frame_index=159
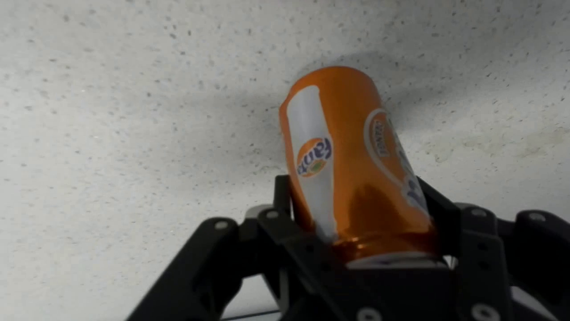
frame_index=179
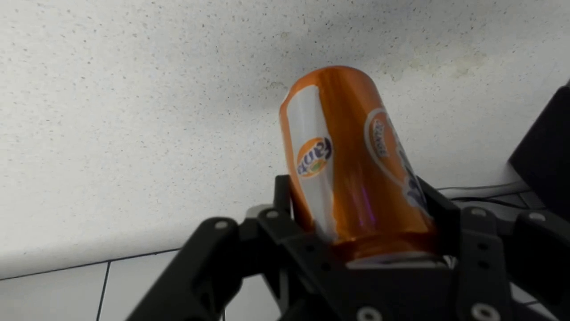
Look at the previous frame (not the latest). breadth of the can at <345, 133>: 5.4 cm.
